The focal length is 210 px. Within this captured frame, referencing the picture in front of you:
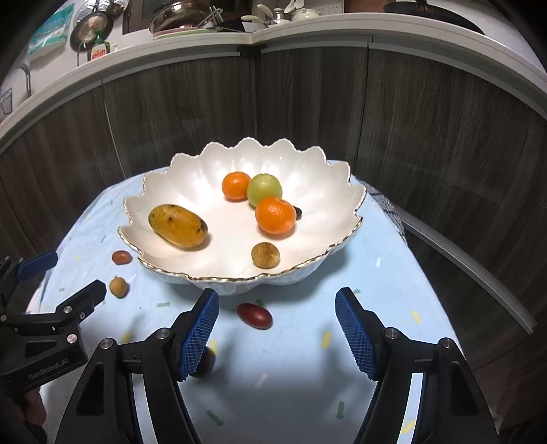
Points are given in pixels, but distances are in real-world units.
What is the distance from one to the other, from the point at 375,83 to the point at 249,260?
1.243ft

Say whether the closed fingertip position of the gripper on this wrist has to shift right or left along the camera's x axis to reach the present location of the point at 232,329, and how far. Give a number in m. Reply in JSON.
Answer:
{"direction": "left", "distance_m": 0.040}

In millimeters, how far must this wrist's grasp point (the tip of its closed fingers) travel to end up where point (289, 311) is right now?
64

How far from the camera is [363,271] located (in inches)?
8.33

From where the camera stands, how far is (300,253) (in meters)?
0.22

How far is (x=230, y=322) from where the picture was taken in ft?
0.58

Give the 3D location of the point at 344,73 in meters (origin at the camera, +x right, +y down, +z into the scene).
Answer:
(0.137, -0.329, 0.318)

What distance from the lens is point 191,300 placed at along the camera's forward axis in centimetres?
19.2

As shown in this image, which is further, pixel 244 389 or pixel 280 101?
pixel 280 101

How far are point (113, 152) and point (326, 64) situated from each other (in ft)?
1.82

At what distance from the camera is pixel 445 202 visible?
286 millimetres

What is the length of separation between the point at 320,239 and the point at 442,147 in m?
0.28

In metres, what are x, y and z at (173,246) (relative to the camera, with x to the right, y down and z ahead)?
(-0.122, 0.013, 0.229)

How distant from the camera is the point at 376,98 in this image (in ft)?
0.98

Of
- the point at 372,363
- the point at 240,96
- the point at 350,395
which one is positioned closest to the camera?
the point at 372,363

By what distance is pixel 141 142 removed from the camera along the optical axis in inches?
17.15

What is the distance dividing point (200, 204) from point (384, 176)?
1.146 feet

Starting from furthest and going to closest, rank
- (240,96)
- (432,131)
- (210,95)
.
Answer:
(240,96) → (210,95) → (432,131)

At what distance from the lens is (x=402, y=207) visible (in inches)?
14.65

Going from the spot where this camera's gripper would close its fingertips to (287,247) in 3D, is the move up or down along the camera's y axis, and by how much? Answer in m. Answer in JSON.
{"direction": "up", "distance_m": 0.023}

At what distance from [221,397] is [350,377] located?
0.336ft

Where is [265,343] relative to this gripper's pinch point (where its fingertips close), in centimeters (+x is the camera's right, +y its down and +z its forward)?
(-1.0, 5.4, 3.1)

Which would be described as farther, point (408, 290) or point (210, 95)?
point (210, 95)

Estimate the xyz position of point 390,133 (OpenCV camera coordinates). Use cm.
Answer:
(21.3, -19.1, 31.8)

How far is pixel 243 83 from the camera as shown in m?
0.52

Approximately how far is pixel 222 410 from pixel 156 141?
59.2cm

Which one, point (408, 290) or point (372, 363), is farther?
point (408, 290)
